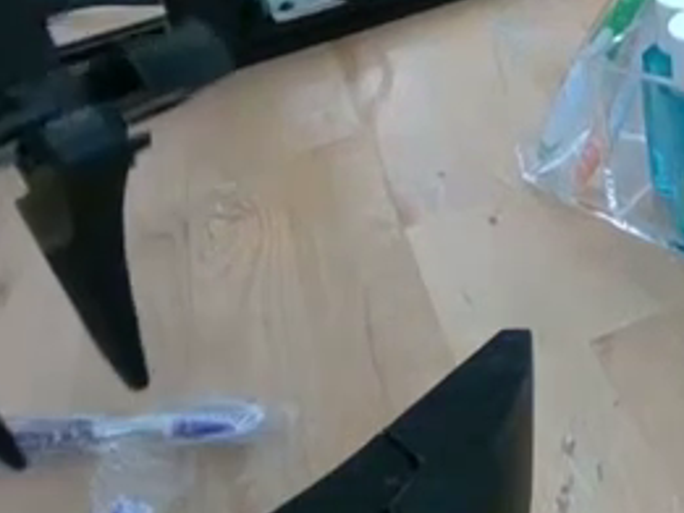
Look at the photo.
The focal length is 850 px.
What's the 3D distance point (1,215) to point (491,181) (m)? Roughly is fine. Roughly 0.26 m in a straight line.
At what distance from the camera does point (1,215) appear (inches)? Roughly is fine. Approximately 19 in.
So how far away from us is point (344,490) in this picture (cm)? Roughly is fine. It's about 7 cm away.
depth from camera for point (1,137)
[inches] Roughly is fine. 10 in or so.
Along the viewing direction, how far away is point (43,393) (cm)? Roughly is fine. Maybe 37 cm.
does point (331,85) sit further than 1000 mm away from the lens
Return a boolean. False
